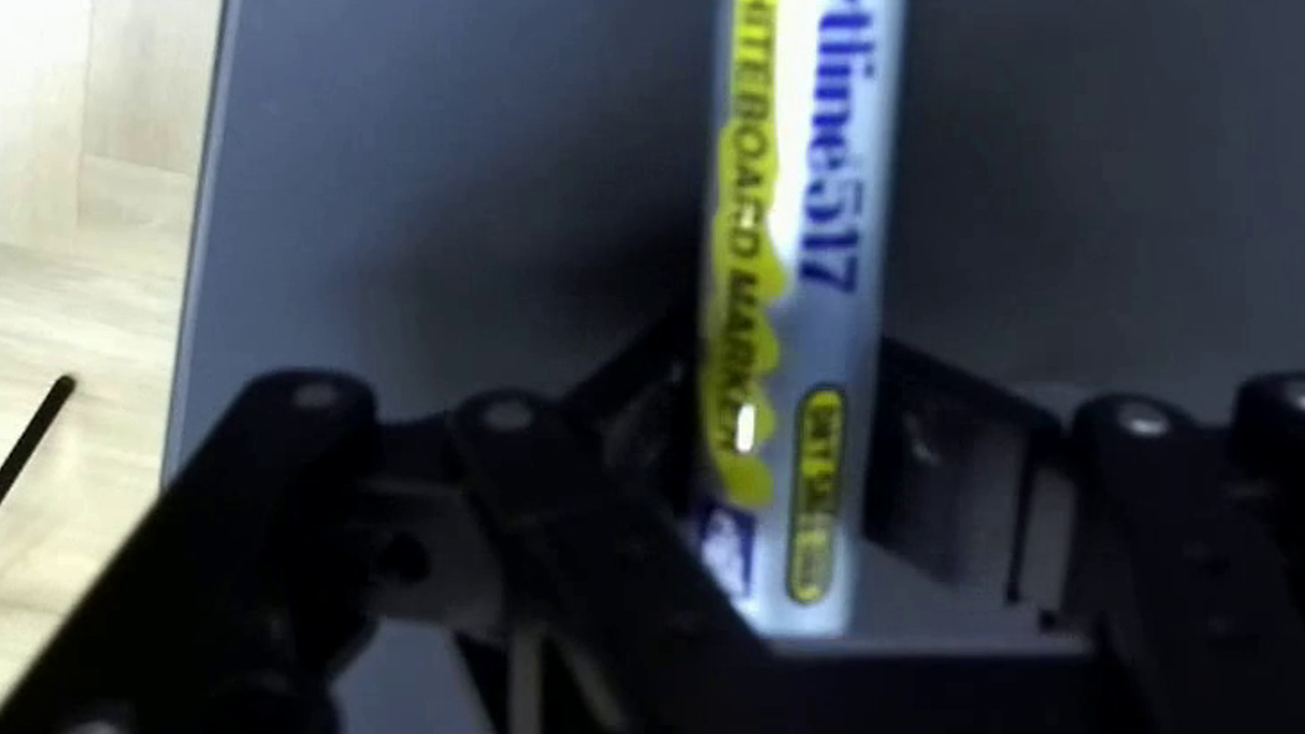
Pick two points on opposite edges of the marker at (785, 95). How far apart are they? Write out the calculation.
Real span ≈ 1.8 cm
Endpoints: (714, 92), (896, 102)
Apparent span = √((896 − 714)² + (102 − 92)²) = 182 px
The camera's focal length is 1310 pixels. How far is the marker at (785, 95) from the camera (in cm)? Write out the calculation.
Distance = focal length × real span / apparent span = 1310 × 1.8 / 182 = 13.0 cm
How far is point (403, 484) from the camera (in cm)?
11.9
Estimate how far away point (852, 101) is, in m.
0.127
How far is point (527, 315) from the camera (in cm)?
16.3
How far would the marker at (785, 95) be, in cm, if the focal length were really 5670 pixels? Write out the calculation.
Distance = focal length × real span / apparent span = 5670 × 1.8 / 182 = 56.1 cm
